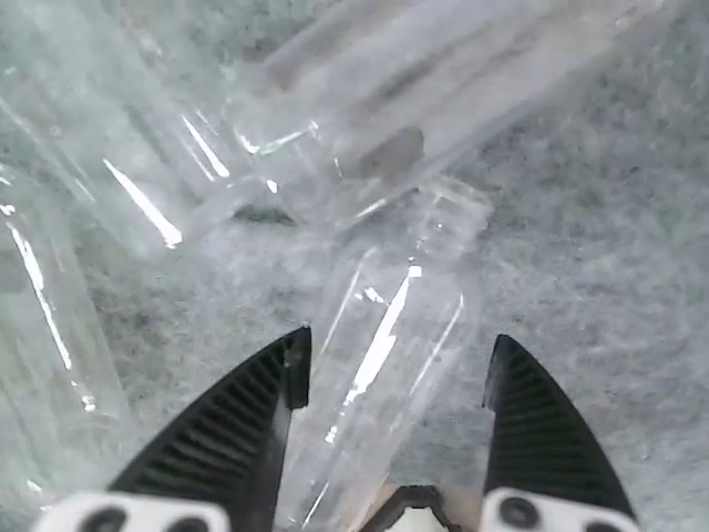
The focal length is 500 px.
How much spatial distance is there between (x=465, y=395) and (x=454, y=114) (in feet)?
0.314

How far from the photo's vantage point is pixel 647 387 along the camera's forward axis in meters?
0.175

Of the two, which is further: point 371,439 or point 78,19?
point 371,439

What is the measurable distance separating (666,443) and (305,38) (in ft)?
0.610

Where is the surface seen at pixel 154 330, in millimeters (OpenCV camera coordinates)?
(-68, 21, 164)

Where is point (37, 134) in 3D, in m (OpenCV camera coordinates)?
(-0.089, -0.036, 0.137)

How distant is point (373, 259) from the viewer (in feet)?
0.503

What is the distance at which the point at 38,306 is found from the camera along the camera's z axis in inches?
6.27

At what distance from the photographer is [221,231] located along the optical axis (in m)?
0.149

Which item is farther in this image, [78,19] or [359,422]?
[359,422]

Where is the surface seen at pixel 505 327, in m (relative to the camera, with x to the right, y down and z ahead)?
(0.046, 0.020, 0.163)

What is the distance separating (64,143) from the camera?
5.43 inches

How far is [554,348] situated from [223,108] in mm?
127

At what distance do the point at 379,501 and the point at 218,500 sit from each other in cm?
13.3

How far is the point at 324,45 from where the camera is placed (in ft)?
0.420

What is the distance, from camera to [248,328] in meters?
0.164

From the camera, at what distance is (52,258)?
5.99 inches

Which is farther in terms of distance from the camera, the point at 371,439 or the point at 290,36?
the point at 371,439

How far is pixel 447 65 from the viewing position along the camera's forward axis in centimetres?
13.0

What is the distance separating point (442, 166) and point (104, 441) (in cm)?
15.7
